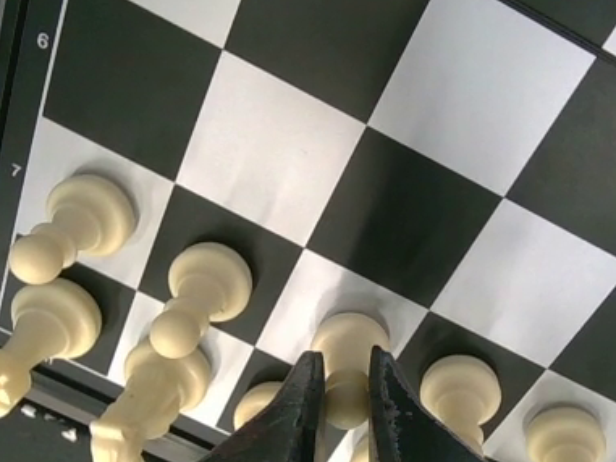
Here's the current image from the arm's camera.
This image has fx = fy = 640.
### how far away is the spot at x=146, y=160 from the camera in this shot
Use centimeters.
15.9

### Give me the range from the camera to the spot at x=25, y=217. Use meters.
0.174

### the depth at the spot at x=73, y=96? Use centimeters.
15.6

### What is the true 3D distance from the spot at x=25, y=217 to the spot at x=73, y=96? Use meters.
0.039

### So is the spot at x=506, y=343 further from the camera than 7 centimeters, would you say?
yes

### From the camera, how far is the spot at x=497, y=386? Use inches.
6.4

